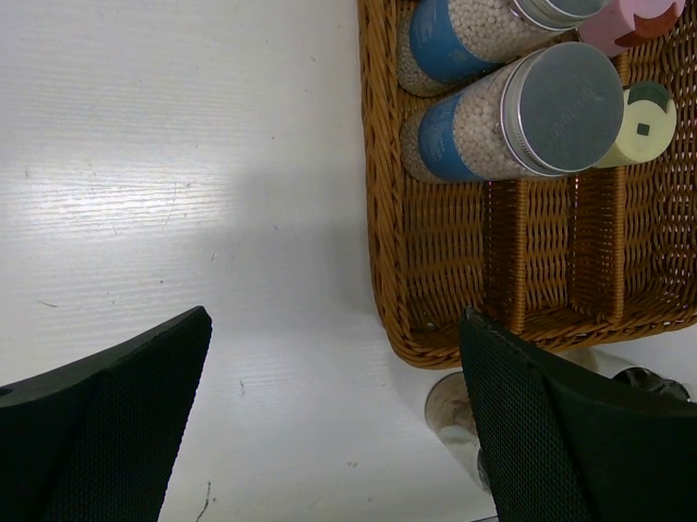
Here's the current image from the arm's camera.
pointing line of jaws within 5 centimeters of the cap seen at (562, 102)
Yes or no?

no

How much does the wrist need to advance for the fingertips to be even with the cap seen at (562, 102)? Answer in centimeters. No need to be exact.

approximately 9 centimeters

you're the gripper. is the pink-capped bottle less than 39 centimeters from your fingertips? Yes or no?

yes

